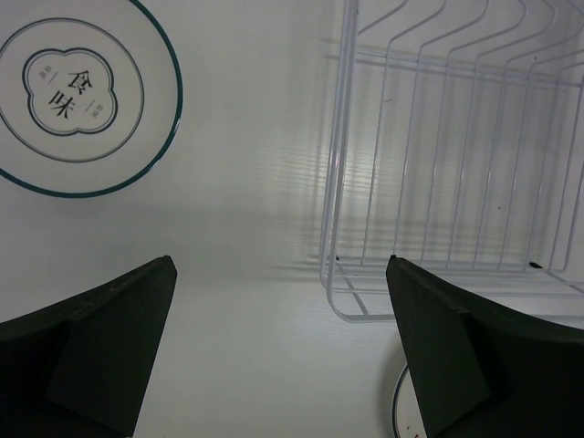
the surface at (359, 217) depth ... 360 millimeters
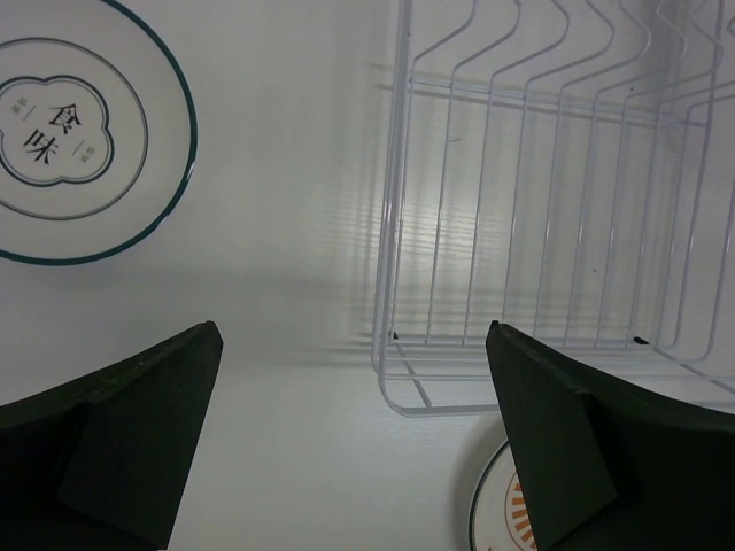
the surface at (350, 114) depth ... 340 millimeters
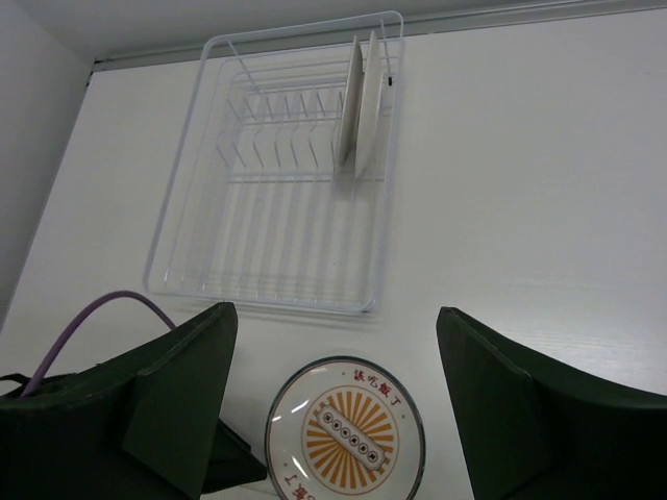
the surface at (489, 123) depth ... 575 millimeters
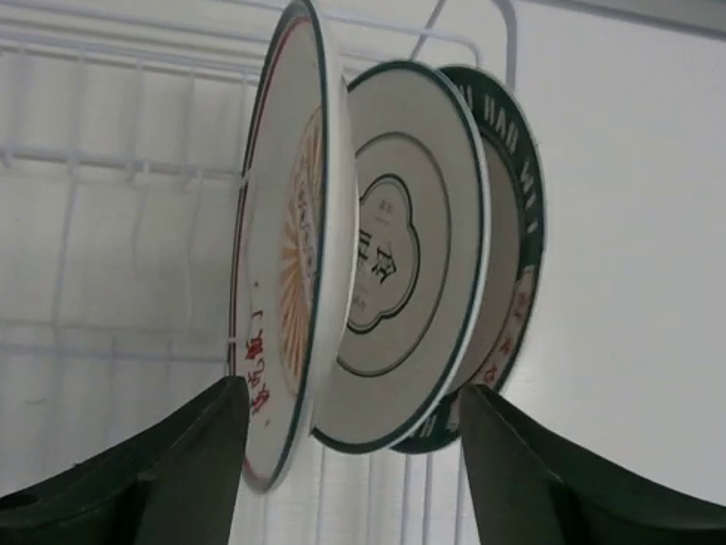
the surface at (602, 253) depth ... 414 millimeters
